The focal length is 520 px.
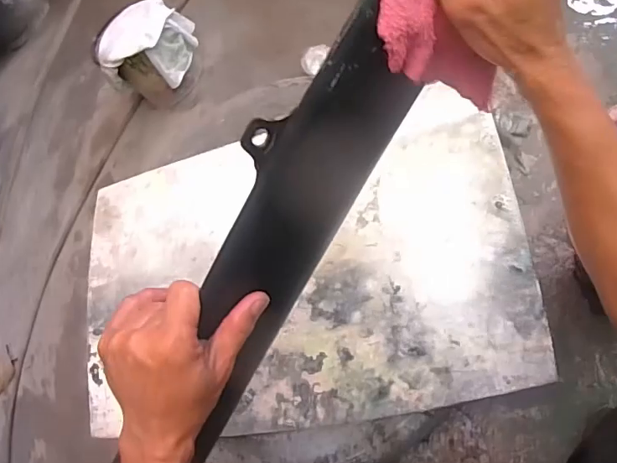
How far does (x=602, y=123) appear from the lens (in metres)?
0.280

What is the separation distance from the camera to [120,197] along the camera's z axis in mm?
848

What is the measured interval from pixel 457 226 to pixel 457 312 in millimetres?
105

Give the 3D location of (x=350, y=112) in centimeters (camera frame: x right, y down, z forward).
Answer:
(2.5, -7.3, 31.1)

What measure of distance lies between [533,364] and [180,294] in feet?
1.261

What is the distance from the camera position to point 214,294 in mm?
333

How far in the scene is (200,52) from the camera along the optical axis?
1.221 meters

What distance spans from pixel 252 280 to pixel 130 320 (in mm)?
94

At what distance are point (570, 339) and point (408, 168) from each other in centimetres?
33.0

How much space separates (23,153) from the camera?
1.473m

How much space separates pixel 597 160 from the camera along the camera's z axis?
0.946ft

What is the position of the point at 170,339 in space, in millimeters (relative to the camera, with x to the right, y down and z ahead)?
(-87, 67, 308)

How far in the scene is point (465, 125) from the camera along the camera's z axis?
2.091 feet

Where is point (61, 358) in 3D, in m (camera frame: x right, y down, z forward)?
(-0.613, 0.306, 1.125)

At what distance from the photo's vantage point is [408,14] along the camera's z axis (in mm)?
269

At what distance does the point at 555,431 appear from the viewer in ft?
2.083

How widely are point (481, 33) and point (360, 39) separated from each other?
0.230 ft
